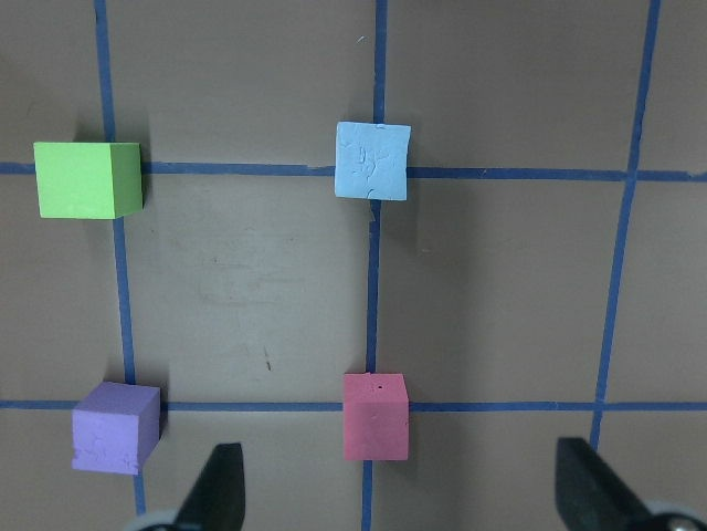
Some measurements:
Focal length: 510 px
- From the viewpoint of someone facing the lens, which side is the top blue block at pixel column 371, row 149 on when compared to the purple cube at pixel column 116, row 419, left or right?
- Left
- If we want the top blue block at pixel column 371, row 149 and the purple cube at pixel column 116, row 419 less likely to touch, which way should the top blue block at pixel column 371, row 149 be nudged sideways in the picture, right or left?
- Right
